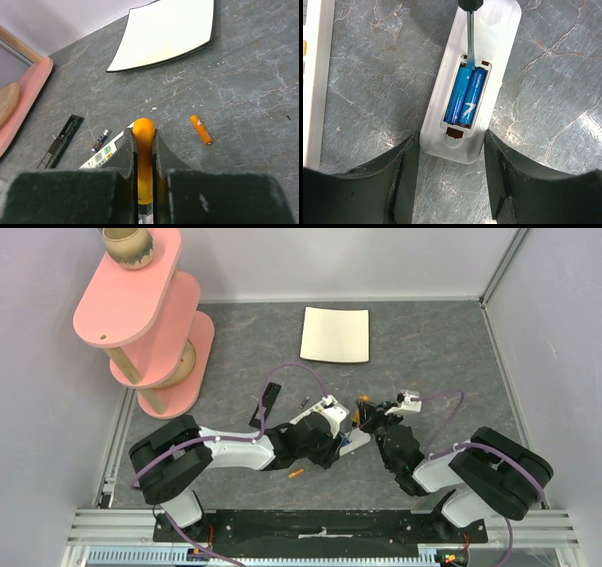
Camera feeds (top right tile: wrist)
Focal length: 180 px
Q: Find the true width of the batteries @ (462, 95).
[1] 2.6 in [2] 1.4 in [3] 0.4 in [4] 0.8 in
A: 4
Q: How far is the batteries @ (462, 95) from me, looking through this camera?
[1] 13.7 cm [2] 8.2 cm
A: 1
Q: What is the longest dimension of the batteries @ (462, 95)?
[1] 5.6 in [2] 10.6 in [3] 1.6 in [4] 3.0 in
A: 3
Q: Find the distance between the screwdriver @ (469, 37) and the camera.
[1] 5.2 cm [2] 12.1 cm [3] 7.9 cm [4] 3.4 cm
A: 2
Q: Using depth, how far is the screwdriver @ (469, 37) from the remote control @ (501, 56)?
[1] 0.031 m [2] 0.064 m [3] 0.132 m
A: 1
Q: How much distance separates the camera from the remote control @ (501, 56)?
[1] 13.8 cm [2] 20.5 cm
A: 1
